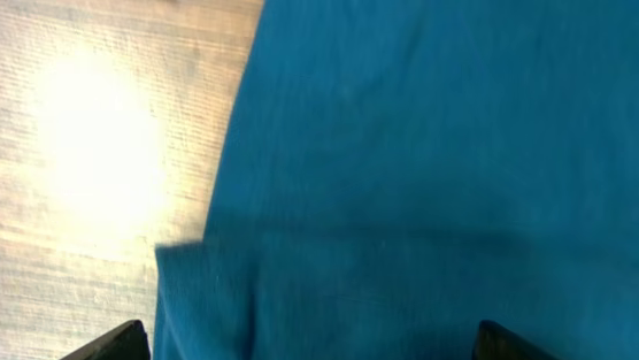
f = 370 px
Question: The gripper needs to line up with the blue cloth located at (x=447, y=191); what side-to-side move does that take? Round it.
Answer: right: 6 centimetres

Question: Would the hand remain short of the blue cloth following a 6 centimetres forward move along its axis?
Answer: yes

